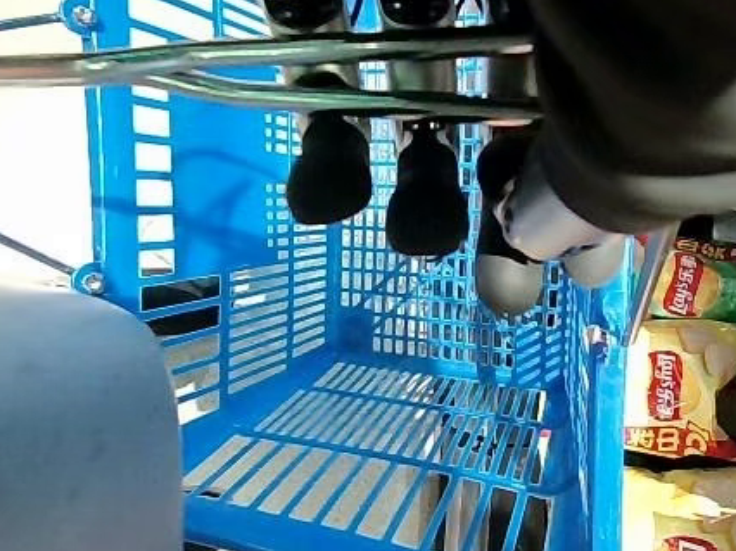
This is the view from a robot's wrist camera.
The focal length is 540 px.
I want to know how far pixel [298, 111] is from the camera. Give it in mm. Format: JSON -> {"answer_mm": 124}
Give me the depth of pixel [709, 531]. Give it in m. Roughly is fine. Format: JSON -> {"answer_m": 0.50}
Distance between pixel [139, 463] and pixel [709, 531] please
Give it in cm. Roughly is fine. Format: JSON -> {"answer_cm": 57}
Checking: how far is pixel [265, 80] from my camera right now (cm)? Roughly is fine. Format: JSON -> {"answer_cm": 27}
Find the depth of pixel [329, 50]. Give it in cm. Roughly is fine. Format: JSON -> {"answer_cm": 10}
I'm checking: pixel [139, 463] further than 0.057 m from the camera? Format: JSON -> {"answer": true}
